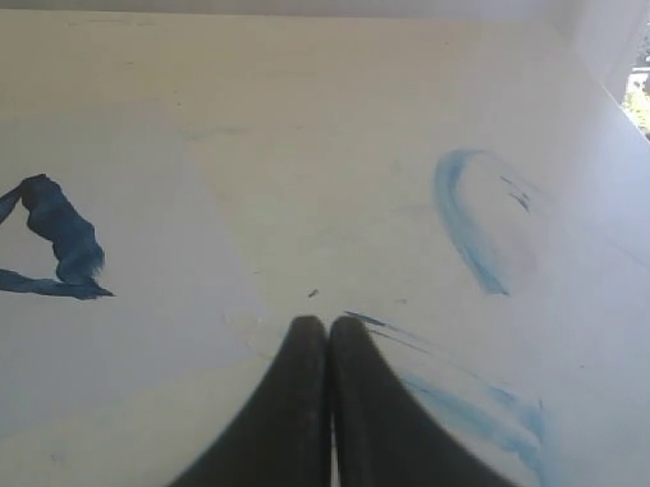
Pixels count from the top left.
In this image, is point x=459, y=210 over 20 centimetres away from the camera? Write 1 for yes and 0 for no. 1
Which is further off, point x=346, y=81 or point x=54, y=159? point x=346, y=81
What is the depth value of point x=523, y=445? 29.7 centimetres
